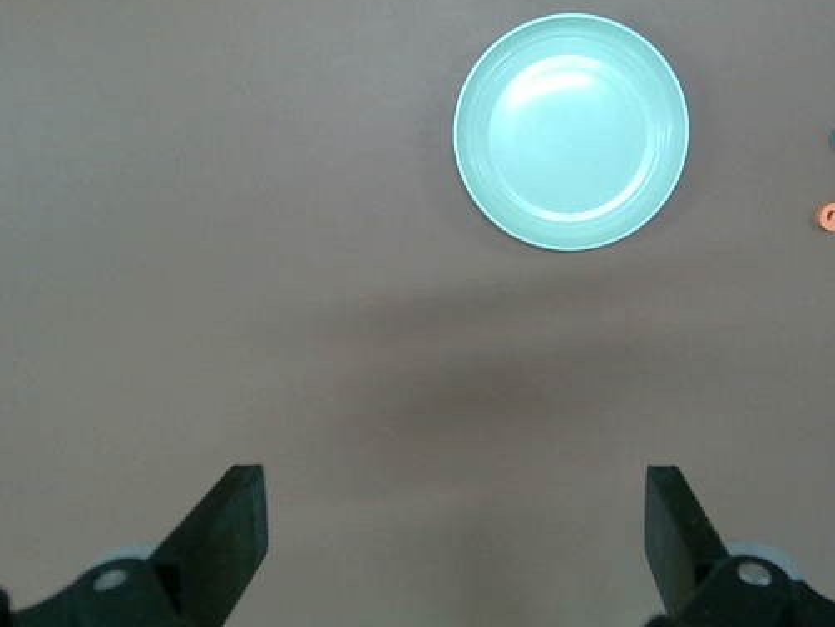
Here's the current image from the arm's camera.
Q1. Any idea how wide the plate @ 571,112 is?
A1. About 7.7 inches.

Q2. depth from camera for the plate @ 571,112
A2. About 22.0 inches.

